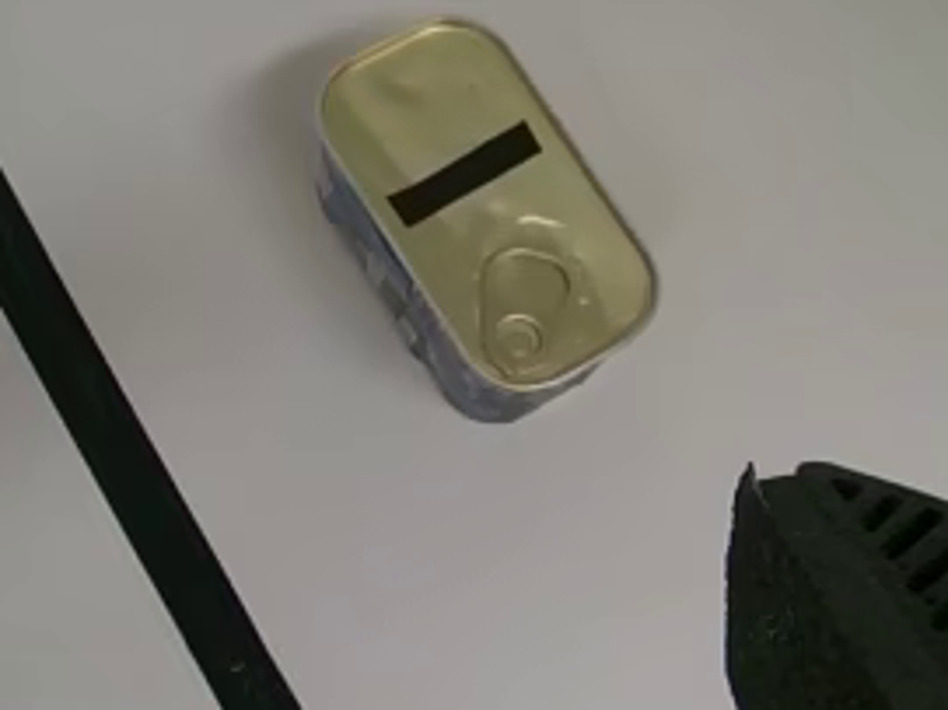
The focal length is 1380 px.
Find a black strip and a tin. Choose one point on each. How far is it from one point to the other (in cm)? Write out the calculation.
Black strip: pixel (491, 159), depth ≈ 35.6 cm
Tin: pixel (508, 271), depth ≈ 34.9 cm
Difference in the image plane ≈ 3.0 cm
Depth difference = 35.6 - 34.9 = 0.7 cm
Total distance = sqrt(difference in the image plane^2 + depth difference^2) = sqrt(3.0^2 + 0.7^2) = 3.1 cm
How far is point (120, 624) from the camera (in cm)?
36.3
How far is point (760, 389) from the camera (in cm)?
39.7
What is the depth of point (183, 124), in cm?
40.1
